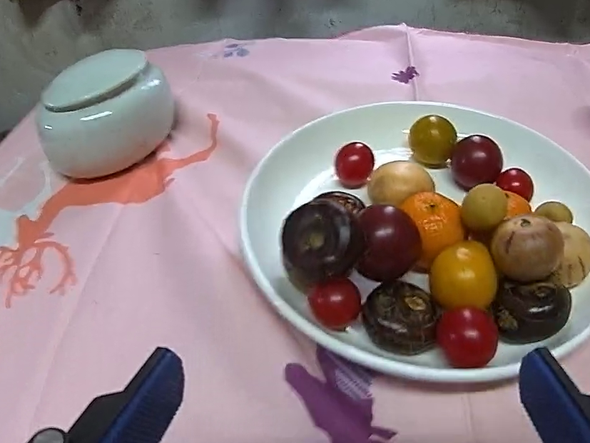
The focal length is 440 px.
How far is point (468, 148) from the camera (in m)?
0.31
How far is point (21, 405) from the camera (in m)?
0.19
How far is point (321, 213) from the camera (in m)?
0.21
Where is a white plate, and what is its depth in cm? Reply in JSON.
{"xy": [279, 173], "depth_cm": 30.9}
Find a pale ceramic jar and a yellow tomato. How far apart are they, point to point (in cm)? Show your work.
Pale ceramic jar: at (104, 123), depth ≈ 31.7 cm
Yellow tomato: at (462, 274), depth ≈ 21.9 cm
Offset across the image ≈ 28.3 cm
Depth offset = 31.7 - 21.9 = 9.8 cm
Straight-line distance = √(offset across the image² + depth offset²) = √(28.3² + 9.8²) = 29.9 cm
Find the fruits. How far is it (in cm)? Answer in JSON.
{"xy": [436, 238], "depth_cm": 24.3}
